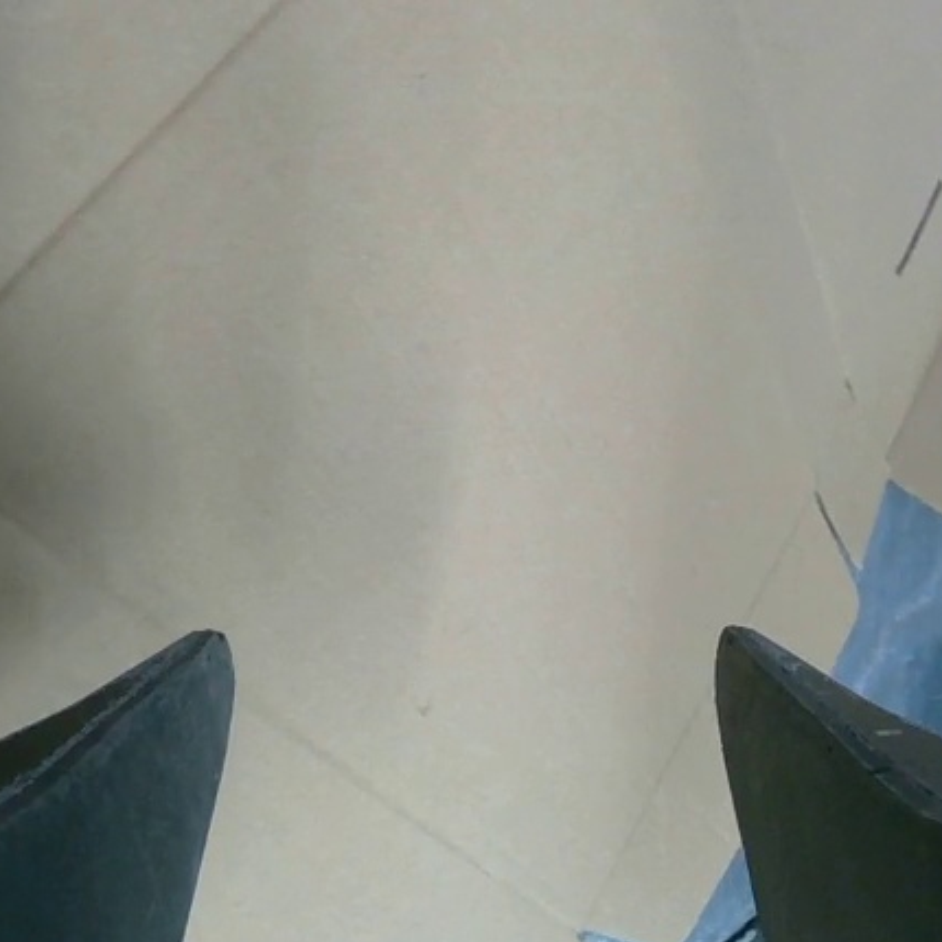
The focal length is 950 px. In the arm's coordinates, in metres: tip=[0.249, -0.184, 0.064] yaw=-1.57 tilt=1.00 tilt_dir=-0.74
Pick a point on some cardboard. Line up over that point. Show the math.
Cardboard: pixel (386, 318)
Where the gripper would land: (257, 580)
Offset right in the picture ≈ 0.034 m
Offset up in the picture ≈ 0.051 m
Picture right, in the arm's axes = (cos(yaw), sin(yaw)) = (cos(-1.57), sin(-1.57)) = (0.001, -1.000)
Picture up, in the arm's axes = (-sin(yaw), cos(yaw)) = (1.000, 0.001)
Move = offset right × picture right + offset up × picture up = 0.034 × (0.001, -1.000) + 0.051 × (1.000, 0.001) = (0.051, -0.034) m
Target = tip + move = (0.249, -0.184) + (0.051, -0.034) = (0.300, -0.218) m
Length of the move = √(0.051² + (-0.034)²) = 0.061 m
Lined up already (within 0.02 m)? 0.061 ≥ 0.02, so no
